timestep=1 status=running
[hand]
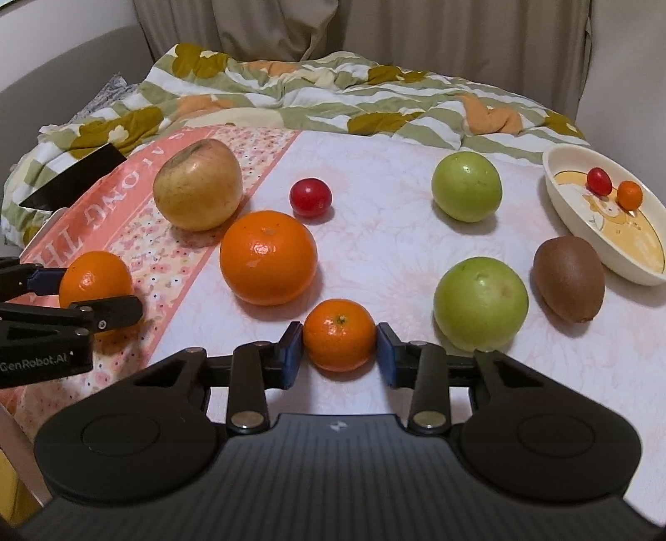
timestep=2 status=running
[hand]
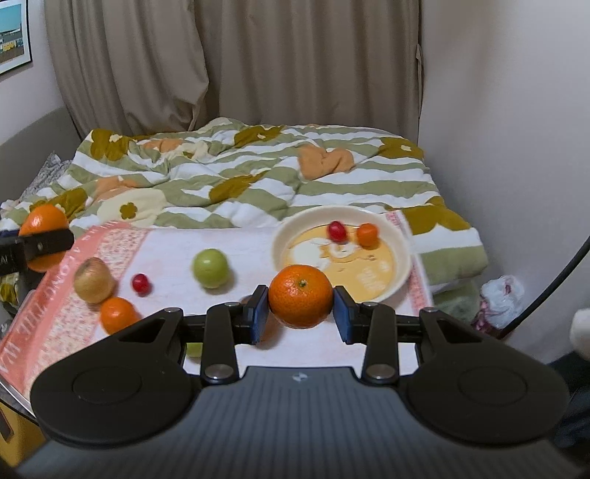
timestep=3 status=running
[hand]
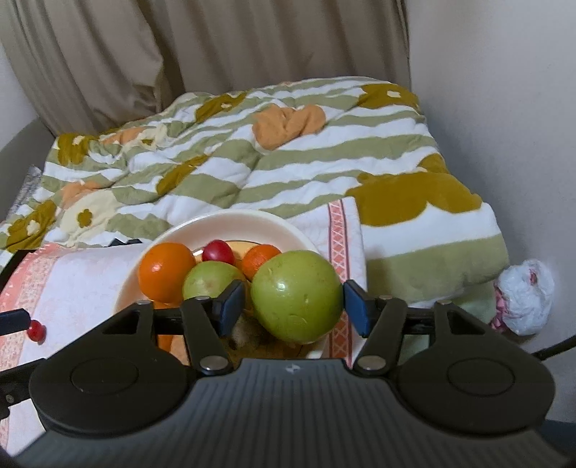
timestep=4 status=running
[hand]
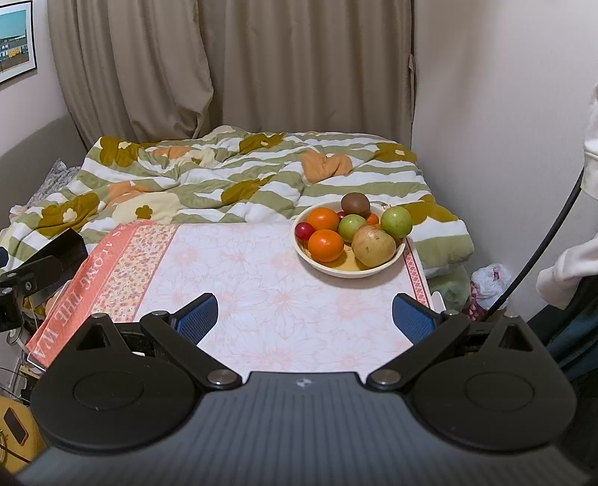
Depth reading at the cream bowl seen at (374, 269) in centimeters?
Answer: 41.3 cm
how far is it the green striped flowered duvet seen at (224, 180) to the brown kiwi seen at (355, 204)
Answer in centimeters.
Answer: 70.2 cm
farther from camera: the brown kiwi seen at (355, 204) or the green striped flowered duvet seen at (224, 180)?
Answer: the green striped flowered duvet
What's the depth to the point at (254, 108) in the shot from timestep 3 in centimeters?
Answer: 91.2 cm
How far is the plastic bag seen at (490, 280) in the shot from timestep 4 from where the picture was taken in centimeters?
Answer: 72.8 cm
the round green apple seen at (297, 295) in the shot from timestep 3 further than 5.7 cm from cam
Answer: yes
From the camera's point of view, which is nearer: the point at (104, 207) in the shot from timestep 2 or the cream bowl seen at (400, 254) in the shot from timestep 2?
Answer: the cream bowl seen at (400, 254) in the shot from timestep 2
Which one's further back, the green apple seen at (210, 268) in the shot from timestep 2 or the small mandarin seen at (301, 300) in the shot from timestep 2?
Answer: the green apple
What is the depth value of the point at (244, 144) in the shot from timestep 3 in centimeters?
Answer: 69.8 cm
